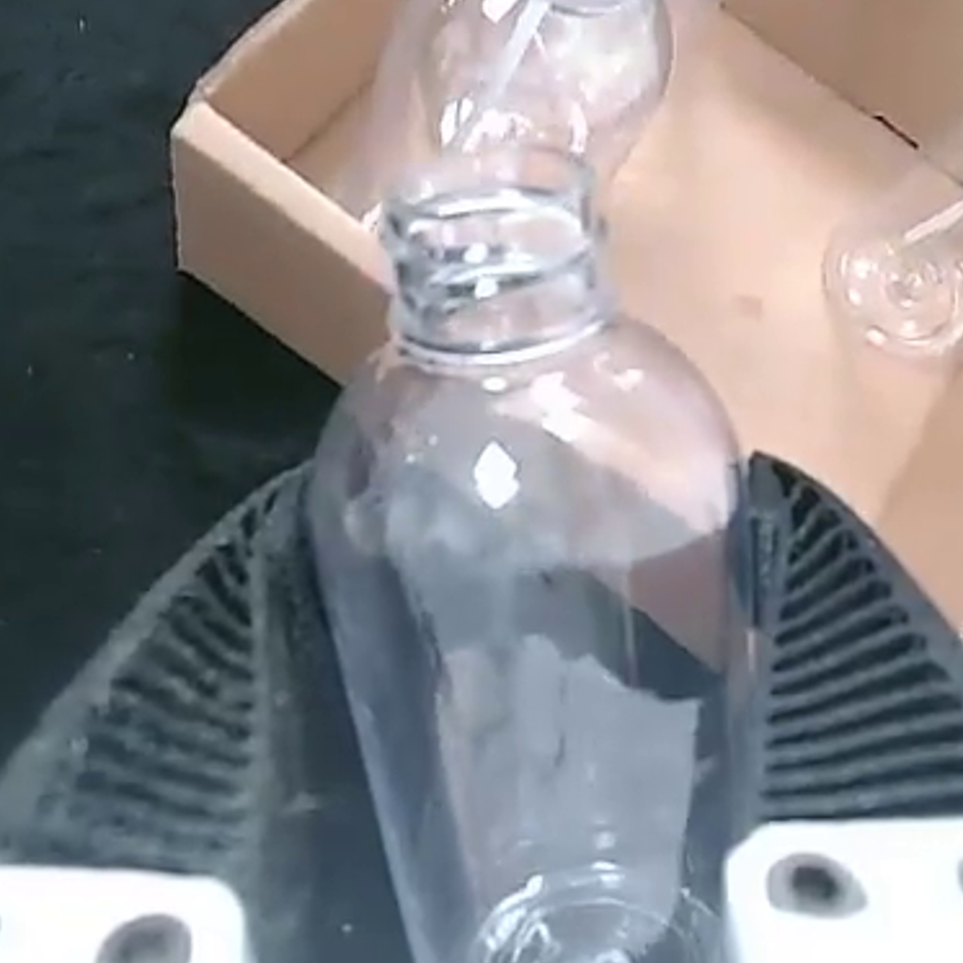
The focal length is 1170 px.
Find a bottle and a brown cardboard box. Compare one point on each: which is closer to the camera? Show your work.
Bottle: pixel (525, 499), depth: about 10.9 cm
Brown cardboard box: pixel (863, 29), depth: about 28.0 cm
Compare the depths: 10.9 < 28.0
Closer to the camera: bottle
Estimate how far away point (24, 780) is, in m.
0.085
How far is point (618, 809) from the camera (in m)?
0.120
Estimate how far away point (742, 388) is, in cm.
25.7
